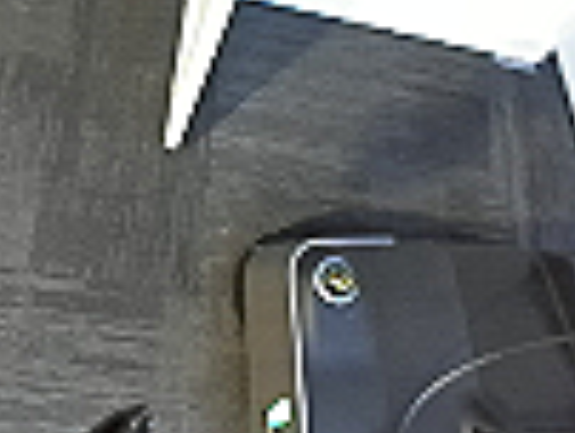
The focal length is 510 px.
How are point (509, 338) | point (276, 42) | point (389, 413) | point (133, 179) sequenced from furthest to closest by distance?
point (276, 42) > point (133, 179) > point (509, 338) > point (389, 413)

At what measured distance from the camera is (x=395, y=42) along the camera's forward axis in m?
1.142

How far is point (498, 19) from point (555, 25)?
0.428 ft

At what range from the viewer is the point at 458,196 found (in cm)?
109.0

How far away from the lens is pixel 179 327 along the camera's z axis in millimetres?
822

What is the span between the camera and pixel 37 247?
2.519 feet

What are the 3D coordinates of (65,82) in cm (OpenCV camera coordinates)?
(-39.0, -23.7, 85.3)

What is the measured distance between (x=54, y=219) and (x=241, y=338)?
1.213 feet

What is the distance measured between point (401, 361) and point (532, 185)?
0.700 meters

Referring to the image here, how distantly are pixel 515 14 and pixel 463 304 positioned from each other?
72.9 centimetres

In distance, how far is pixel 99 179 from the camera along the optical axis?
833 millimetres

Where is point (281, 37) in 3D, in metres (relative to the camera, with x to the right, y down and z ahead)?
(-0.014, -0.362, 1.041)

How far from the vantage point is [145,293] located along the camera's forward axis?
2.675ft

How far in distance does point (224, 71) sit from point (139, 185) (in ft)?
0.939

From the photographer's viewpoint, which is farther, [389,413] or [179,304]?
[179,304]

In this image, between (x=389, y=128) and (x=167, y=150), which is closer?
(x=167, y=150)

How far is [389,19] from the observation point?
113.2 cm

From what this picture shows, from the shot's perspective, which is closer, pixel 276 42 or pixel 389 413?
pixel 389 413

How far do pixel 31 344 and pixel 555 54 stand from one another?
1.303 m

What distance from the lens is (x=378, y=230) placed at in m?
0.997

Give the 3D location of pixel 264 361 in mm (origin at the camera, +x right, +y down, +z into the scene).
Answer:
(-31, 191, 673)

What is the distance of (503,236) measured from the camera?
1.103 m

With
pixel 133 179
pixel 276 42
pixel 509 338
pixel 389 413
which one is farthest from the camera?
pixel 276 42
